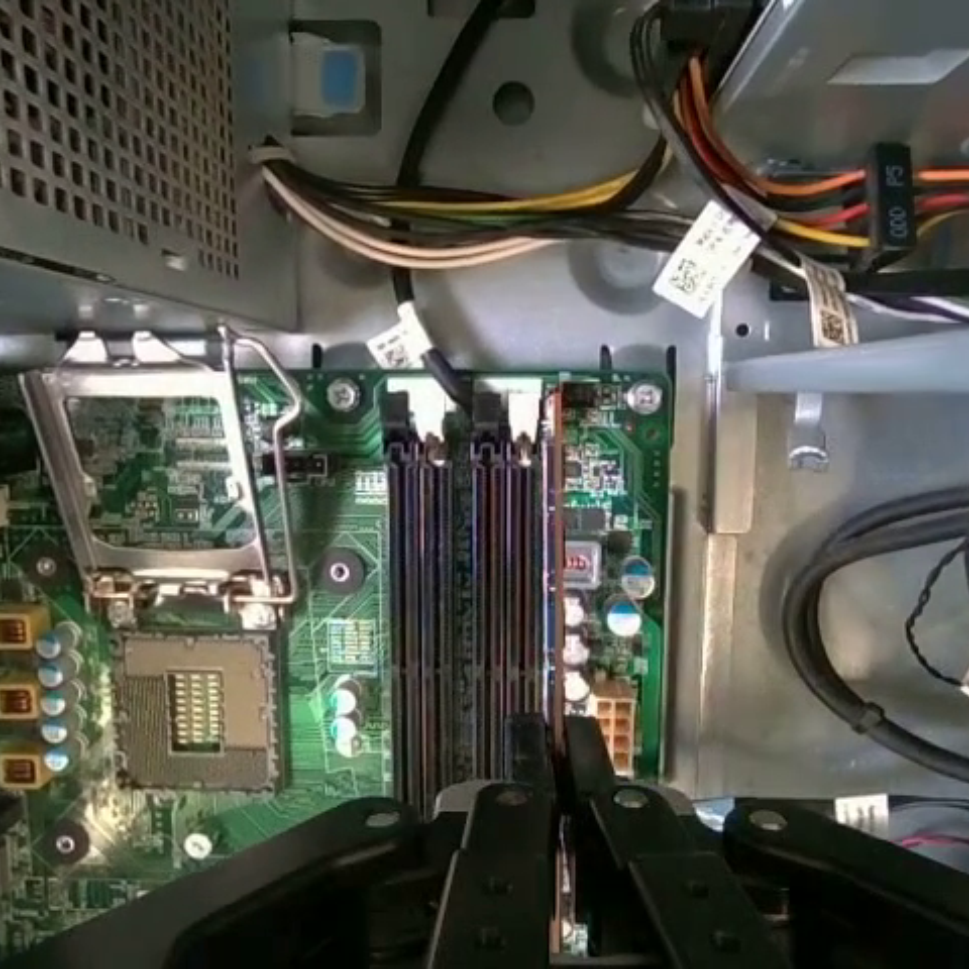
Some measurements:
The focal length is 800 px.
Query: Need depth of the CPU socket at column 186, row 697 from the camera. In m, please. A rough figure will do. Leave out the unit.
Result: 0.20
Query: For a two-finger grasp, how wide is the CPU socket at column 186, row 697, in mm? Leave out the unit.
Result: 41
